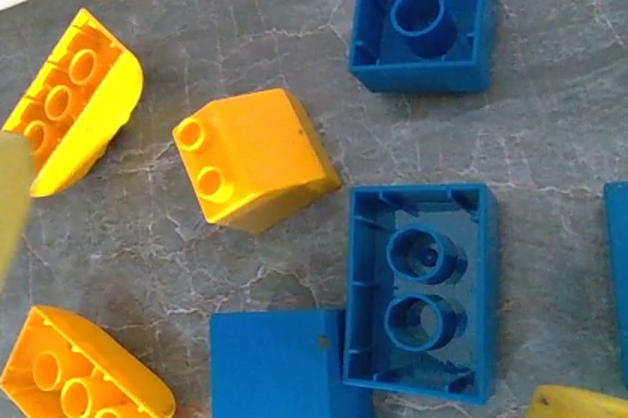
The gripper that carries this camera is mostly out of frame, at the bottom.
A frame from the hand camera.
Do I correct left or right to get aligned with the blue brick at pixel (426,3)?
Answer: right
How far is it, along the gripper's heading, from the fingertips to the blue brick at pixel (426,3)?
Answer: roughly 8.6 cm
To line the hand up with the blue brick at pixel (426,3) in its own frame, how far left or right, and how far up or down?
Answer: right by 5.0 cm, up by 5.1 cm
